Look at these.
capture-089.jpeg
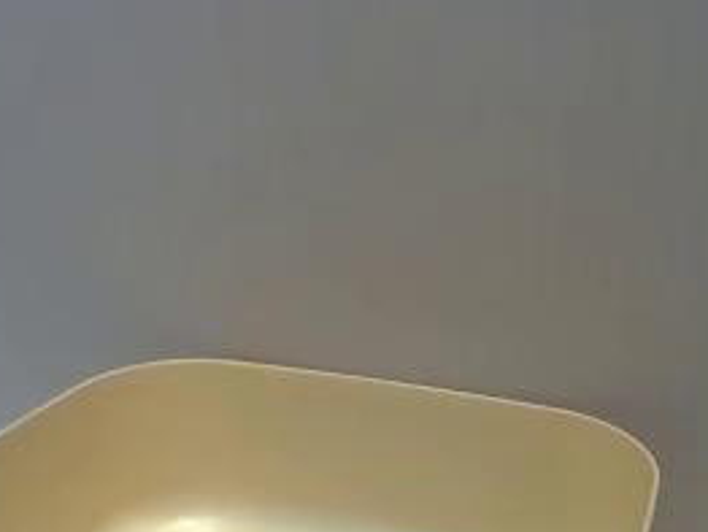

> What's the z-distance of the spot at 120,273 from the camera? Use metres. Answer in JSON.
{"estimate_m": 0.495}
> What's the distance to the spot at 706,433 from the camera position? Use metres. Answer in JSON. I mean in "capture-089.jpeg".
{"estimate_m": 0.419}
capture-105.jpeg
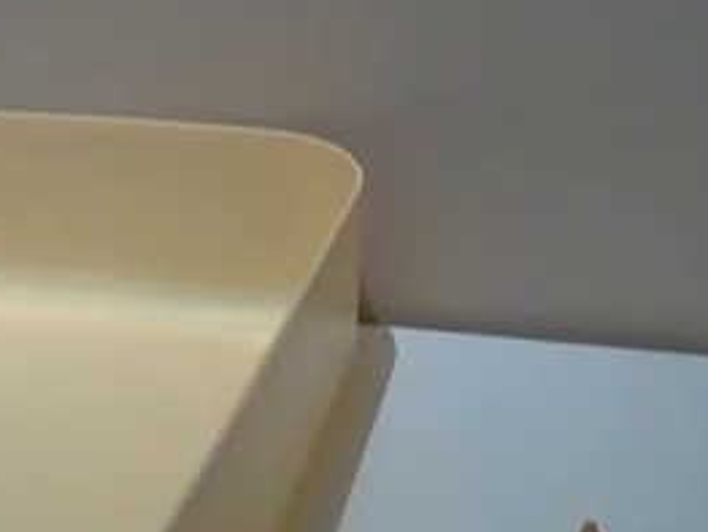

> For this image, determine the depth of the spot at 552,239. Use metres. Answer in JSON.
{"estimate_m": 0.437}
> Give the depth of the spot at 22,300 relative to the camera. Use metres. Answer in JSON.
{"estimate_m": 0.474}
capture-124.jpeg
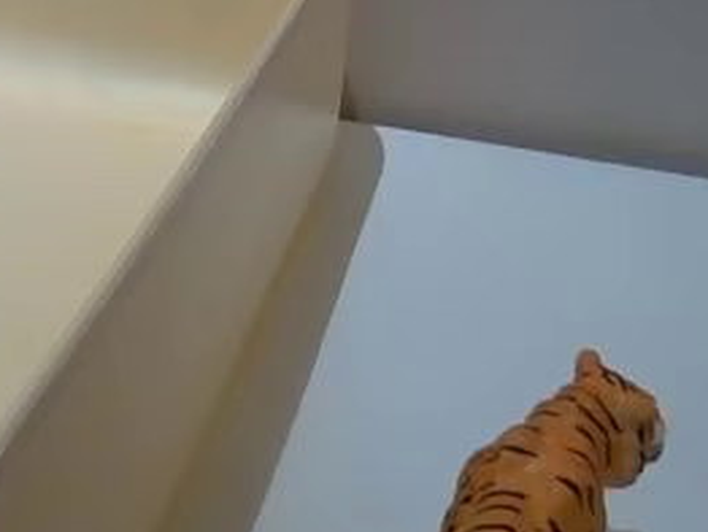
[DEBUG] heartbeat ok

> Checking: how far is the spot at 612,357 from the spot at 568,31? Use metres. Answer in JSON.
{"estimate_m": 0.120}
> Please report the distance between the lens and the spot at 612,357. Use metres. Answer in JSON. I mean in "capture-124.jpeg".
{"estimate_m": 0.278}
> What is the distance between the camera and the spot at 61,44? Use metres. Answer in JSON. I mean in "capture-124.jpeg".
{"estimate_m": 0.365}
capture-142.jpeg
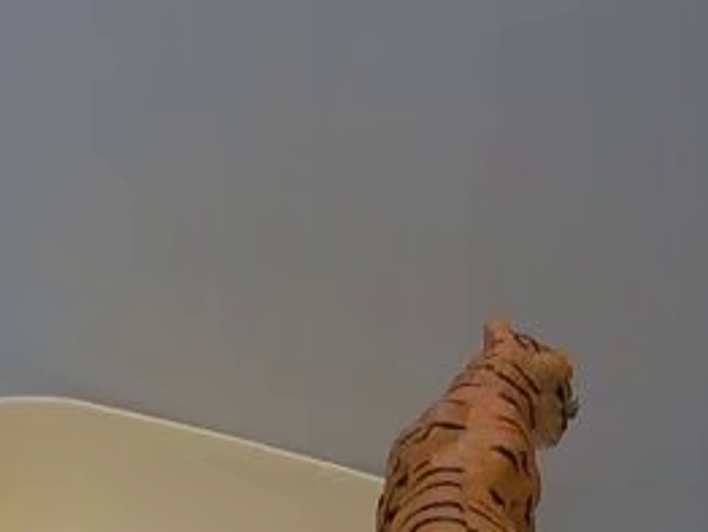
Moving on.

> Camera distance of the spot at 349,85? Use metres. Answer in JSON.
{"estimate_m": 0.375}
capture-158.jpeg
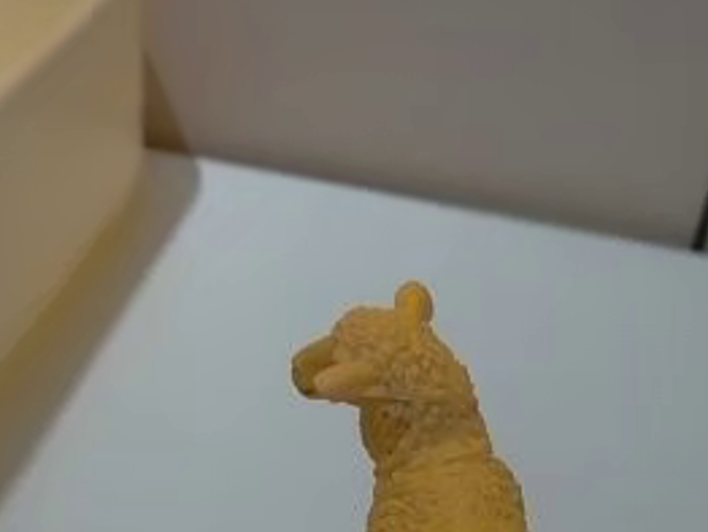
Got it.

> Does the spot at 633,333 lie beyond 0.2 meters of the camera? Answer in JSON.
{"estimate": true}
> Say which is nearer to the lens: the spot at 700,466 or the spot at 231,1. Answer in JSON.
{"estimate": "spot at 700,466"}
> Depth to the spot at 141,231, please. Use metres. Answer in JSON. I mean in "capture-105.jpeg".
{"estimate_m": 0.457}
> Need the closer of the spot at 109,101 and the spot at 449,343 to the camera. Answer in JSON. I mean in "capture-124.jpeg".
{"estimate": "spot at 449,343"}
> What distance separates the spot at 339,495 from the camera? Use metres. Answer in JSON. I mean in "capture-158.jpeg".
{"estimate_m": 0.275}
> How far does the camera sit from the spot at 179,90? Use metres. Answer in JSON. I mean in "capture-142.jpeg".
{"estimate_m": 0.398}
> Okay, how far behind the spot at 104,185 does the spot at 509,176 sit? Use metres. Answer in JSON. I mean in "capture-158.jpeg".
{"estimate_m": 0.054}
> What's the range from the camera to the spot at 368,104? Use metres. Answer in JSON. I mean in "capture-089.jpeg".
{"estimate_m": 0.431}
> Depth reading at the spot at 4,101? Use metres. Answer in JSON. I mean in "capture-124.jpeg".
{"estimate_m": 0.362}
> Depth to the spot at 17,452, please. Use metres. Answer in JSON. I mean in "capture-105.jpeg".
{"estimate_m": 0.393}
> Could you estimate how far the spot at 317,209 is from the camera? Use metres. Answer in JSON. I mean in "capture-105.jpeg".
{"estimate_m": 0.428}
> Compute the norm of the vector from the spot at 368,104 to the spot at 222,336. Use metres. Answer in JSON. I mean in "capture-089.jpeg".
{"estimate_m": 0.128}
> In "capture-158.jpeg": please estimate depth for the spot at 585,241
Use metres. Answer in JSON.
{"estimate_m": 0.362}
